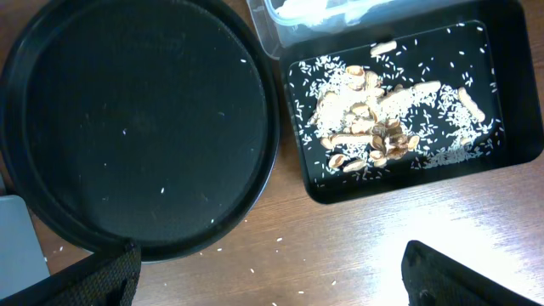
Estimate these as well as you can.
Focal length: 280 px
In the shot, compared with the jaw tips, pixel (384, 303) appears lower.
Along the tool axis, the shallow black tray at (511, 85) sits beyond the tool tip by 25.8 cm.
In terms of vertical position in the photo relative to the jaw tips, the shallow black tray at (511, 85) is further up.
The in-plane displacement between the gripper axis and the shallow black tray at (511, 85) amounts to 28.5 cm to the right and 0.9 cm up.
